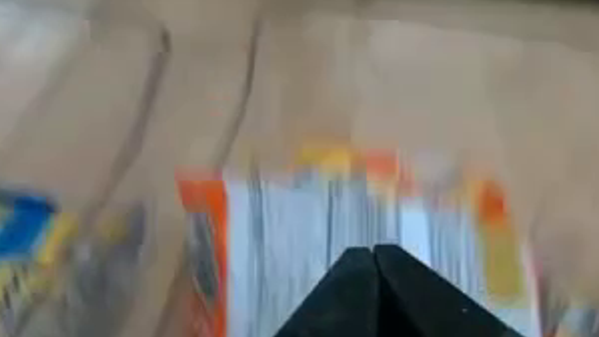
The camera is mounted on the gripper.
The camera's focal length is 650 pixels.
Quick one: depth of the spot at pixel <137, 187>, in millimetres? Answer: roughly 340 millimetres
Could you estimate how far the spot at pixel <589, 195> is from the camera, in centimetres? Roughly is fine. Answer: roughly 36 centimetres
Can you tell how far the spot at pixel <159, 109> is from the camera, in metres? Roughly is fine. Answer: roughly 0.39 metres
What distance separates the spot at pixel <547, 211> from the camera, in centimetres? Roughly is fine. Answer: roughly 35 centimetres
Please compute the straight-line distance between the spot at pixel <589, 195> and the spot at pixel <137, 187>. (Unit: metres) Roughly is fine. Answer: roughly 0.25 metres
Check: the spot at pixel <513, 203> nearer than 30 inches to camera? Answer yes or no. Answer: yes
